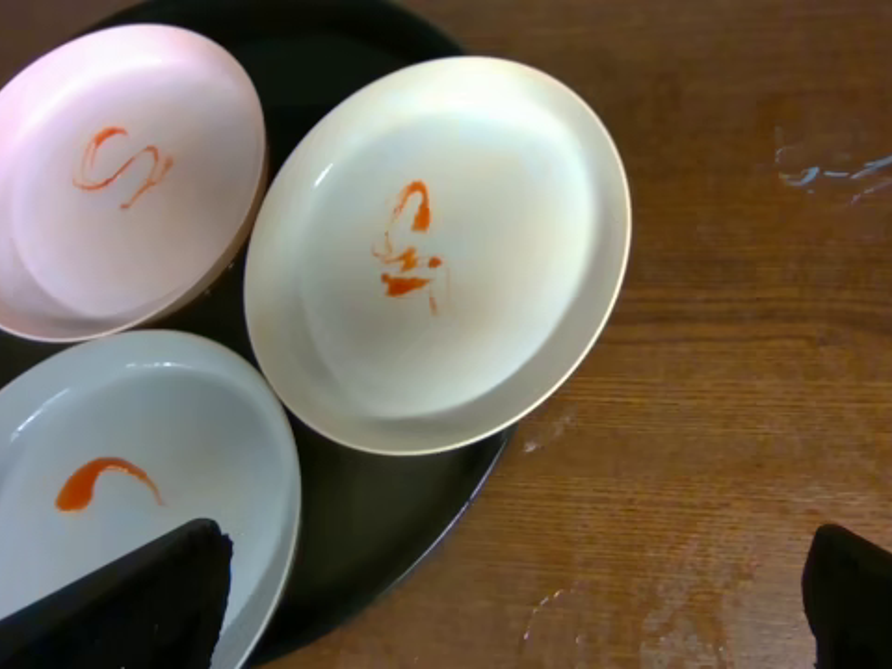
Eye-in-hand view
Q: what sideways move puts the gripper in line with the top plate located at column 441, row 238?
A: 1.4 inches to the left
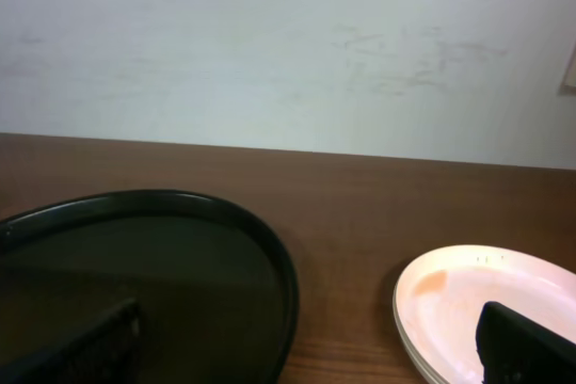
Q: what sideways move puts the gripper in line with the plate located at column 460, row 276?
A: 5.9 inches to the right
